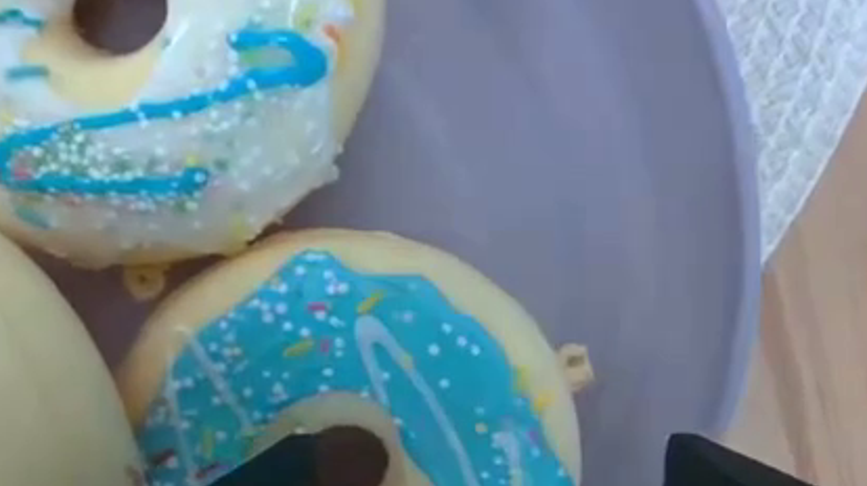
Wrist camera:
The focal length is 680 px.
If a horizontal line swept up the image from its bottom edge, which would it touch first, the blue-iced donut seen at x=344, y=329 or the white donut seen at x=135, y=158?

the blue-iced donut

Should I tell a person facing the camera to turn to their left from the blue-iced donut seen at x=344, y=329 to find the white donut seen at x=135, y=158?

no

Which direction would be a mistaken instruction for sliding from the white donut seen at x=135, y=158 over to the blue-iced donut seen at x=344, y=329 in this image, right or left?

left

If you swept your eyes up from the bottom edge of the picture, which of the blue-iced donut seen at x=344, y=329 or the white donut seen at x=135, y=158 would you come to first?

the blue-iced donut

